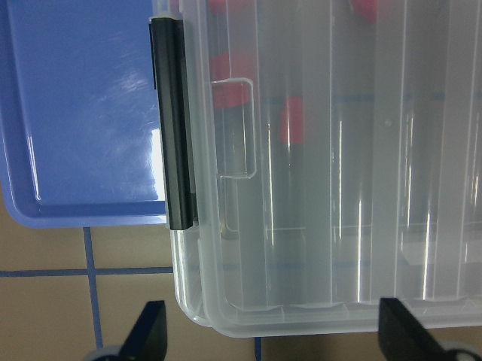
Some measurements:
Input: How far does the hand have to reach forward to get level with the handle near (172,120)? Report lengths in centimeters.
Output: about 14.1 centimeters
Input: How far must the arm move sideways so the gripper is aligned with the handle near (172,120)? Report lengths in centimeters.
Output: left by 7.2 centimeters
